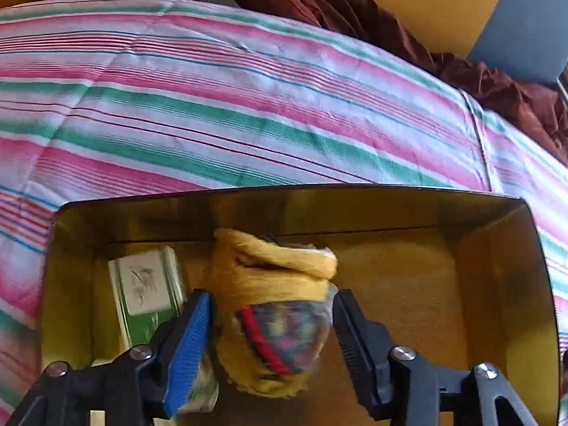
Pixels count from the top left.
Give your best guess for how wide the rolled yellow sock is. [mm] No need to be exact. 46 millimeters
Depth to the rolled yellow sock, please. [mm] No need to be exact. 107 millimeters
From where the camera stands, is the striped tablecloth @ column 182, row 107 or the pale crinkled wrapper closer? the pale crinkled wrapper
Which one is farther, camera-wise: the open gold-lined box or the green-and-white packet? the open gold-lined box
